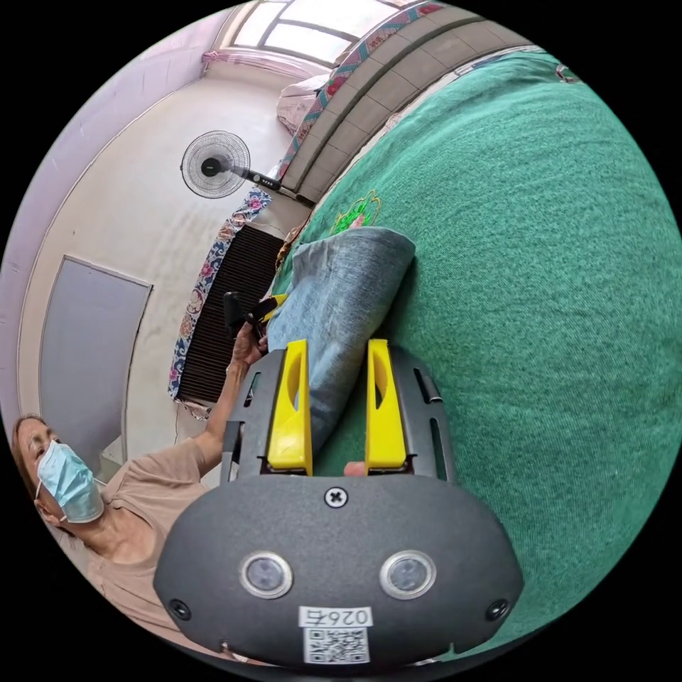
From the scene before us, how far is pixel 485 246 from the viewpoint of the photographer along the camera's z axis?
109 millimetres

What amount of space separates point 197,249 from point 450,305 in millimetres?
1941

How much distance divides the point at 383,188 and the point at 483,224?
24.4 centimetres

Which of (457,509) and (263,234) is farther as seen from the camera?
(263,234)

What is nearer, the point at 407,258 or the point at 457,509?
the point at 457,509

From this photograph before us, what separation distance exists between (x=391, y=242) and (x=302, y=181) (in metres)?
1.92

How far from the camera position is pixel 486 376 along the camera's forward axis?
9.5 cm

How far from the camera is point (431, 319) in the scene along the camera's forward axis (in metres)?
0.14

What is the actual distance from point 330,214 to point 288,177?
145.9 centimetres

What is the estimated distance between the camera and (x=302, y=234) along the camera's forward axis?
818 millimetres

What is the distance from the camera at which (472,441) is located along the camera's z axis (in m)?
0.09

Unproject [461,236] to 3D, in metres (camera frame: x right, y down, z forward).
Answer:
(0.094, -0.087, 0.128)

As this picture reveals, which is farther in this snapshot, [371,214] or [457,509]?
[371,214]

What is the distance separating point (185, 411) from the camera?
4.211 feet

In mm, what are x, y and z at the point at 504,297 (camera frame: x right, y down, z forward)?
(97, -29, 94)

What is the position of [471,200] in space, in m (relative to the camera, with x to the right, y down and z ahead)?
(0.108, -0.122, 0.120)

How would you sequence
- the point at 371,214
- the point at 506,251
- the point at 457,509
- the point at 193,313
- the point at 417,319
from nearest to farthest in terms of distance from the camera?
1. the point at 457,509
2. the point at 506,251
3. the point at 417,319
4. the point at 371,214
5. the point at 193,313

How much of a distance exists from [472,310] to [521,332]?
0.04 meters

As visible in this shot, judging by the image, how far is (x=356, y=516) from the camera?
0.129 feet

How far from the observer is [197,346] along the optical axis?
127.7 cm

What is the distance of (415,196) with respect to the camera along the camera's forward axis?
0.618 ft

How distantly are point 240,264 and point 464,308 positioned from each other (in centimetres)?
164.9

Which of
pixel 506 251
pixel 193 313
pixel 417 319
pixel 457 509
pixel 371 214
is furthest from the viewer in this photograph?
pixel 193 313
